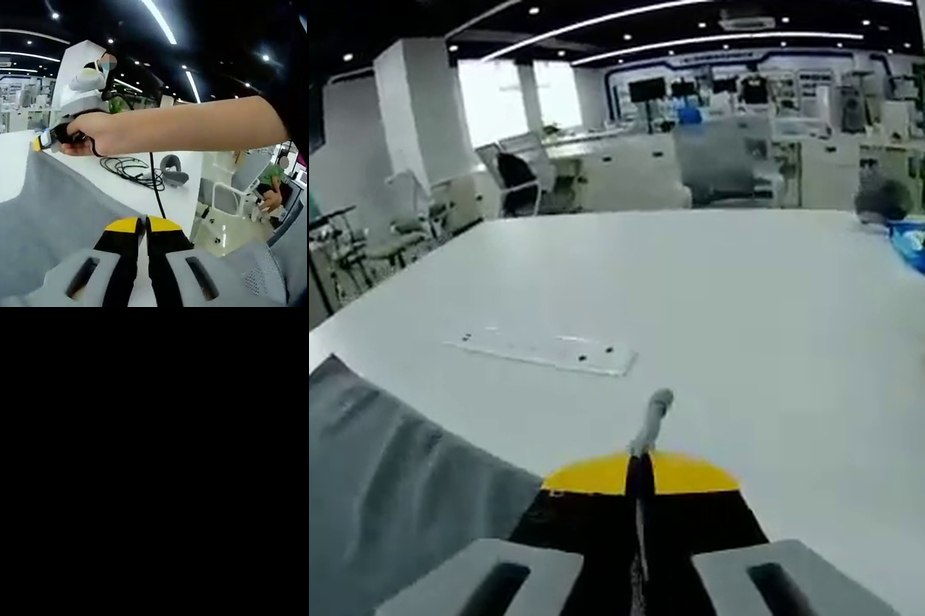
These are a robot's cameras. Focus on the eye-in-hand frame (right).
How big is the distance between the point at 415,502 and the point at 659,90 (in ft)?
19.21

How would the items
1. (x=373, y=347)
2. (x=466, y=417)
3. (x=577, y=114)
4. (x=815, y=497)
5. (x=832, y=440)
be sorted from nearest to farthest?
(x=815, y=497) < (x=832, y=440) < (x=466, y=417) < (x=373, y=347) < (x=577, y=114)

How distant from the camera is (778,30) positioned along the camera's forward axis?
449.8 centimetres

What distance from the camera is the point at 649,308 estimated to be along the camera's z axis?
1.676 feet

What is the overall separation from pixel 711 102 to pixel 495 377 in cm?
329.0

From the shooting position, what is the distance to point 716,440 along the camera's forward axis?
0.30 m

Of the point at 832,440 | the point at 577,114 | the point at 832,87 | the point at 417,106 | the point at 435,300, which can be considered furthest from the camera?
the point at 577,114

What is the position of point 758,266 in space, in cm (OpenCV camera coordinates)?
(22.8, -6.5, 56.5)

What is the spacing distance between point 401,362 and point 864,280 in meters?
0.70

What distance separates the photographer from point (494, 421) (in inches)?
14.27

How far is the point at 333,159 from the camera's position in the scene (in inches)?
131.64

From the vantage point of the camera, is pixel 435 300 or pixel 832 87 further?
pixel 832 87

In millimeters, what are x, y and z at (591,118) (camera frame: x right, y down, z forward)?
(-454, -3187, 5700)

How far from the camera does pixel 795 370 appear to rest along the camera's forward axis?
1.153ft

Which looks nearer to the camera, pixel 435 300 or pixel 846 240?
pixel 846 240

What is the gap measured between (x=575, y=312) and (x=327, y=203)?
4.67 m

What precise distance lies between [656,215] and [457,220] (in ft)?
11.72

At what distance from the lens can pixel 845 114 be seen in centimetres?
239.0

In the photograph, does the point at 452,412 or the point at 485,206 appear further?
the point at 485,206

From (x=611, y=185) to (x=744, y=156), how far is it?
42.55 inches

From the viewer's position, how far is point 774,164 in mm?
2100

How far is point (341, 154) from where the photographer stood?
3.44 metres

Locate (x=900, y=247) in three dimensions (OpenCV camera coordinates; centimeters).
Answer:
(50.1, -10.0, 51.0)
